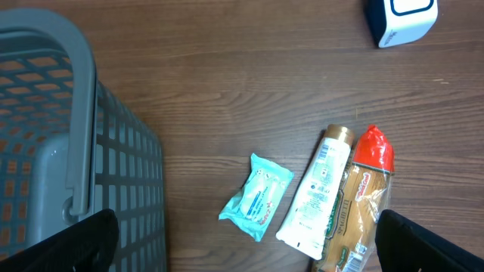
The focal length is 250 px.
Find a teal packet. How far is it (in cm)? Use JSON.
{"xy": [249, 208], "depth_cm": 39.9}
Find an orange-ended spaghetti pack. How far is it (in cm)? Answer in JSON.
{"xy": [364, 193], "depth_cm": 37.6}
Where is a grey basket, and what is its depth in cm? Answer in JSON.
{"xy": [81, 157], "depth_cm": 17.1}
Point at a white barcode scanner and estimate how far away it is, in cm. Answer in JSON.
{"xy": [402, 19], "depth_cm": 41.5}
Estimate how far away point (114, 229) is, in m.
0.08
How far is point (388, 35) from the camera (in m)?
0.44
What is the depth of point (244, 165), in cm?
44.5
